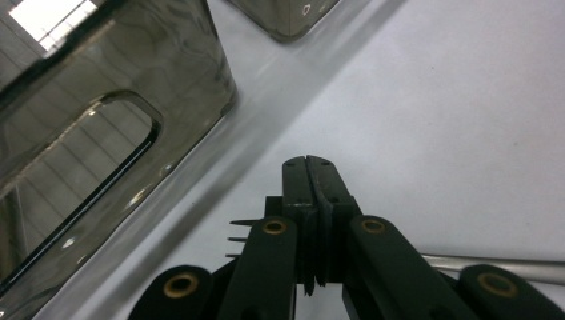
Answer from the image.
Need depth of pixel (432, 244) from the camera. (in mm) about 115 millimeters
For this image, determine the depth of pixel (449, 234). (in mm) about 116 millimeters
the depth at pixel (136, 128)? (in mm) about 129 millimeters
